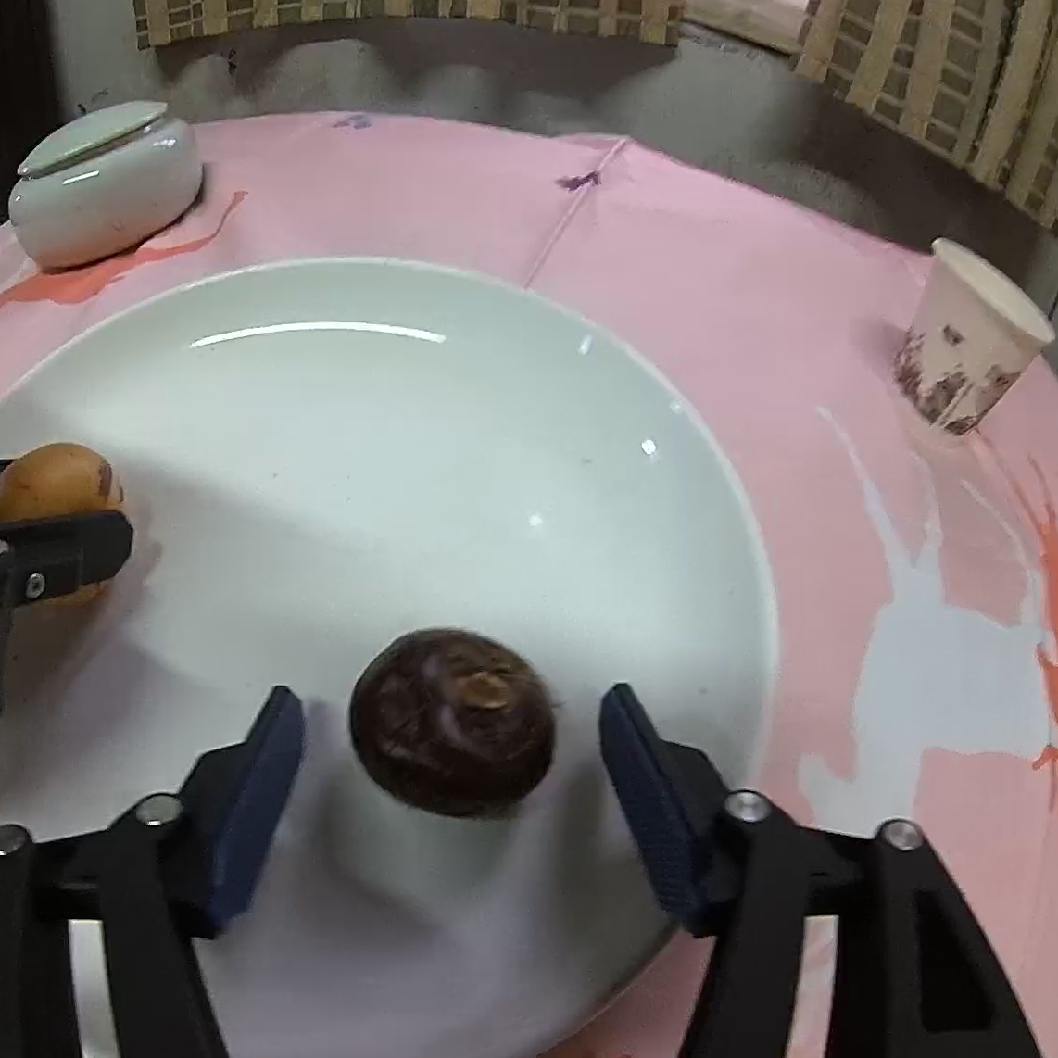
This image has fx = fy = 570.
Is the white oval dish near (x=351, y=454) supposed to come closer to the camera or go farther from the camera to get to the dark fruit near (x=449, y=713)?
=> closer
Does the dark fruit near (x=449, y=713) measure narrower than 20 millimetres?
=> no
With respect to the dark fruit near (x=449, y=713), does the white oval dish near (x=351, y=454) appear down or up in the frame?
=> up
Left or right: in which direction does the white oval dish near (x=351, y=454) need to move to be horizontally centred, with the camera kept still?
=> right
